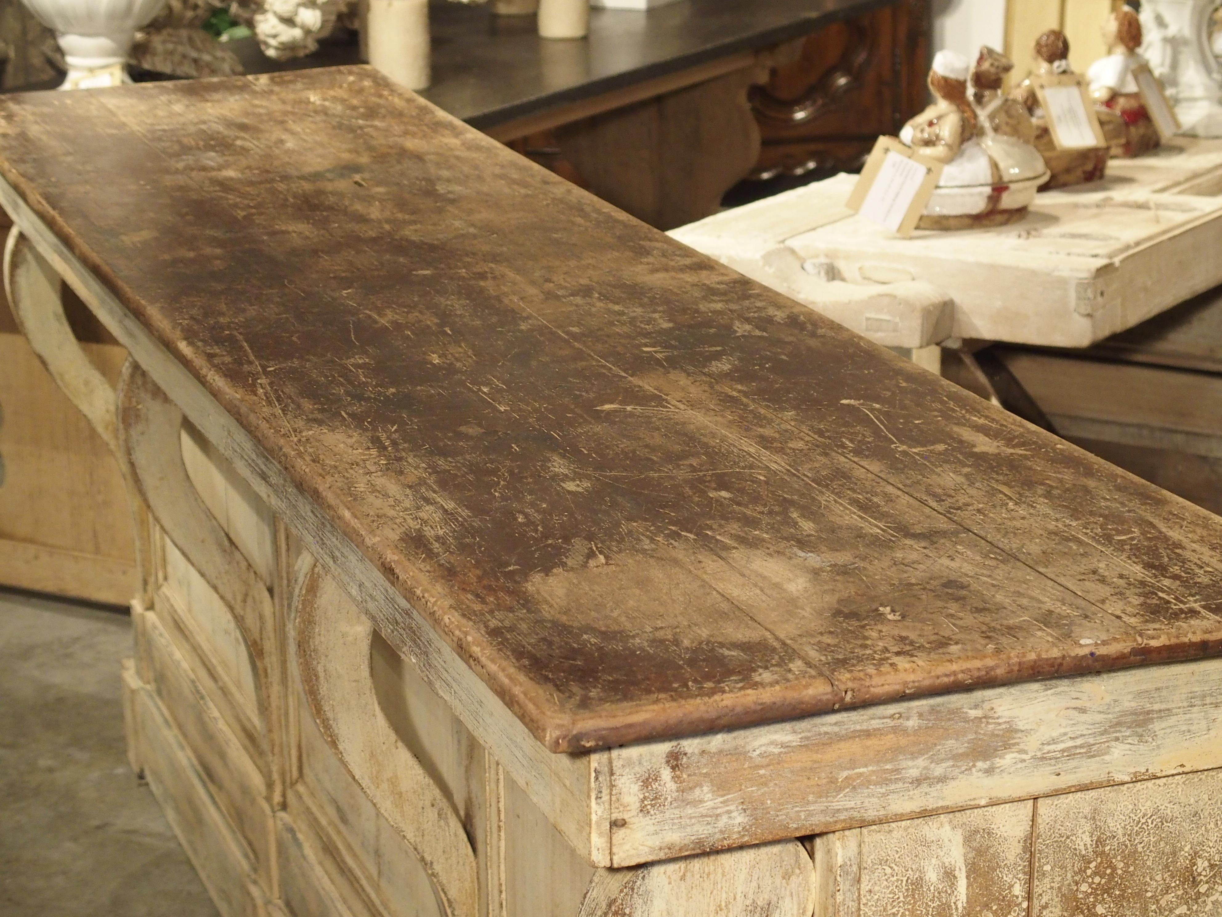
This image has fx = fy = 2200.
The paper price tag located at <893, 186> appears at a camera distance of 2.9 metres.
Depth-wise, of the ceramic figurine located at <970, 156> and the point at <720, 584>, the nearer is the point at <720, 584>.
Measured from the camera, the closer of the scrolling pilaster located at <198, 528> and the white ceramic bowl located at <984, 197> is the scrolling pilaster.
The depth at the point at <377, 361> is 2.0 metres.
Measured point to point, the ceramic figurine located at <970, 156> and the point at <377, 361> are 1.2 metres apart.
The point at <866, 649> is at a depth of 1.7 metres.
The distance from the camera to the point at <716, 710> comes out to 1.6 metres.
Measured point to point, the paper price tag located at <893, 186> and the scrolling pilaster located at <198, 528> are 1.1 metres apart.
